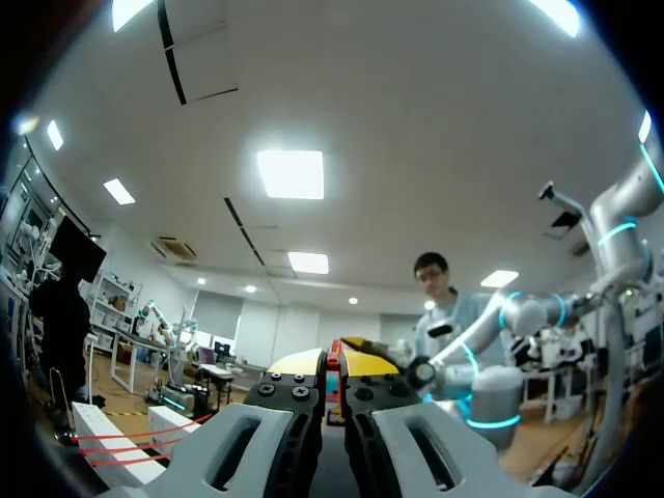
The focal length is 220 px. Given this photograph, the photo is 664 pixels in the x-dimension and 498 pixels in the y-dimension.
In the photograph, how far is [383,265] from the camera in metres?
3.440

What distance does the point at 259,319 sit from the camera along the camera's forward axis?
17.163ft

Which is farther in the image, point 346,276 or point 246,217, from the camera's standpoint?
point 346,276

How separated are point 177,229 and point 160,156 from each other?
1590 mm

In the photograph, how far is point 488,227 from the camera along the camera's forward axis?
7.700ft

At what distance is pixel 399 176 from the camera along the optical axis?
6.229 feet

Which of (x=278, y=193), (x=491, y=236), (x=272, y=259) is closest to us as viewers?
(x=278, y=193)

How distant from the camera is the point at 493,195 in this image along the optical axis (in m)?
1.862

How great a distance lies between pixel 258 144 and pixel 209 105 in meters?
0.608

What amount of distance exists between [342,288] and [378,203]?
2.305 meters

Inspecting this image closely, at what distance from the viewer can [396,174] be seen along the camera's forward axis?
1.885 m

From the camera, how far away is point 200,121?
4.525 feet

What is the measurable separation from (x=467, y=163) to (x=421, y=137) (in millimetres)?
527

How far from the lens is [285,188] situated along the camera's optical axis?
208.4 centimetres

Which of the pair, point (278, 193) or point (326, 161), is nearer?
point (326, 161)

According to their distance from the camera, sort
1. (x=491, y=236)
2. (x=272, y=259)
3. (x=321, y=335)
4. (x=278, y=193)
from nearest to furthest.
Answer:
1. (x=278, y=193)
2. (x=491, y=236)
3. (x=272, y=259)
4. (x=321, y=335)

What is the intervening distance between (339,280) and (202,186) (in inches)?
112.40

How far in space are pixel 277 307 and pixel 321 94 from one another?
4994 millimetres

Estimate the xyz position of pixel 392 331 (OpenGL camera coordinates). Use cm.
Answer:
(137.9, -184.8, -511.3)

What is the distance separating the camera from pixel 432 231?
2585 millimetres

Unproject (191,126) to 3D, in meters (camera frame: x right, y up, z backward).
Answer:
(-1.316, 1.185, -1.399)

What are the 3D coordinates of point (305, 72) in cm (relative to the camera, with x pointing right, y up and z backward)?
(-21.3, 125.5, -108.9)
